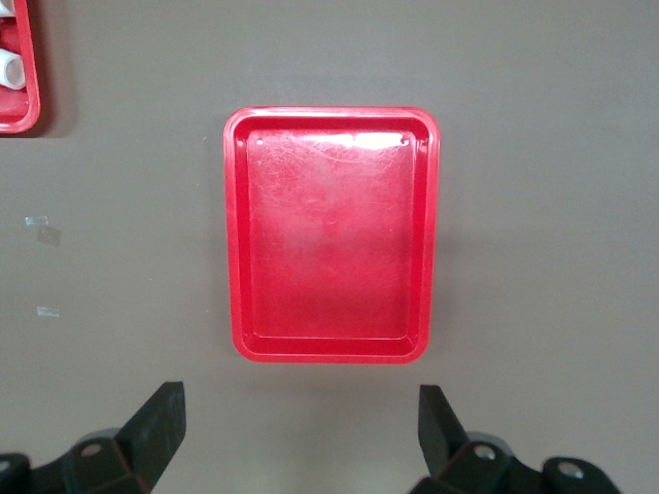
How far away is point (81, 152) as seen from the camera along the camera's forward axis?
522mm

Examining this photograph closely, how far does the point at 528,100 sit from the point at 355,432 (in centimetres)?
51.4

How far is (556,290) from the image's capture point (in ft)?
1.77

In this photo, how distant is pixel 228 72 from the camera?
49.7 centimetres

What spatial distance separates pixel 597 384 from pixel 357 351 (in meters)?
0.35

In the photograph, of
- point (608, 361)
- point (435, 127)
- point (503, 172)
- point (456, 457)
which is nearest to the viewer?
point (456, 457)

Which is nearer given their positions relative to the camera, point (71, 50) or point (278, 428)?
point (71, 50)

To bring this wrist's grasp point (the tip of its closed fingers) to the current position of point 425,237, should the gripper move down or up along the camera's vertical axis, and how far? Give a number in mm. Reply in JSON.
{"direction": "up", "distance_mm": 74}

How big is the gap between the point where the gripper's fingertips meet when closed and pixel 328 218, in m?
0.38

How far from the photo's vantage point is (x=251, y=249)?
539 mm

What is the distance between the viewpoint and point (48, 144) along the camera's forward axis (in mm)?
521

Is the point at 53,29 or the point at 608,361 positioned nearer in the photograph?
the point at 53,29

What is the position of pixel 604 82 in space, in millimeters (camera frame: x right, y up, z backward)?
(337, 205, -488)

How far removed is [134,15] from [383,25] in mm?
307

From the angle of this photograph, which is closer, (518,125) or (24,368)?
(518,125)

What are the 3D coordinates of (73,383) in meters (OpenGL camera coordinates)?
(-0.384, -0.200, -0.586)

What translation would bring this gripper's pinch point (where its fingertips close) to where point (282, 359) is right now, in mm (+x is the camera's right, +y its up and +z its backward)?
(-56, -90, -373)

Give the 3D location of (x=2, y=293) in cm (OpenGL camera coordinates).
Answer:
(-47.0, -6.4, -56.2)

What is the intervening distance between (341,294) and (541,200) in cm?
29.1

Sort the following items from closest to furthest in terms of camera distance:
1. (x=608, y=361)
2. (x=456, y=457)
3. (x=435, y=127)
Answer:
(x=456, y=457) → (x=435, y=127) → (x=608, y=361)

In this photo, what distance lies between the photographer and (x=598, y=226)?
1.714 ft

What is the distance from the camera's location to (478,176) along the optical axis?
1.685 ft

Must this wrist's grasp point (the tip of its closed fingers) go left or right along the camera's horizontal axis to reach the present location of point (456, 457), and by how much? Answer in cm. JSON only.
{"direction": "right", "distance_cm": 4.4}

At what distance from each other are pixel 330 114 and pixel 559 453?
58.9 cm

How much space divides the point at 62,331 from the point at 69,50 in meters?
0.38

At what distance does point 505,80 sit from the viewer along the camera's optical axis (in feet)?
1.61

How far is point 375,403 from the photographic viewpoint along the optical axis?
1.903ft
